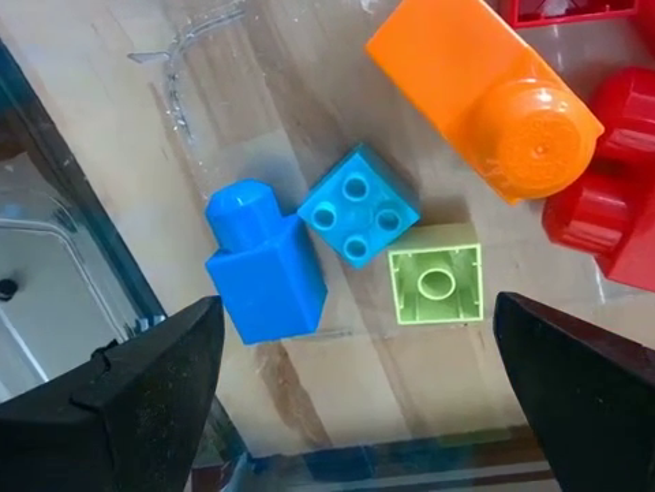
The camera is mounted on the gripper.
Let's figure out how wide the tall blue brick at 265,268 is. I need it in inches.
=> About 1.6 inches, judging by the image.
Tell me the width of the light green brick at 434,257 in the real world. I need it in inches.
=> That'd be about 1.2 inches.
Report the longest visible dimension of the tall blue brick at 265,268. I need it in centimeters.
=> I make the tall blue brick at 265,268 about 6.1 centimeters.
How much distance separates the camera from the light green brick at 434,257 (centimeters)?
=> Roughly 16.3 centimeters.
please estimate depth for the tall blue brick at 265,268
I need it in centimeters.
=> Close to 16.3 centimeters.
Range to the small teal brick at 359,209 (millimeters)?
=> I'd say 159 millimeters.
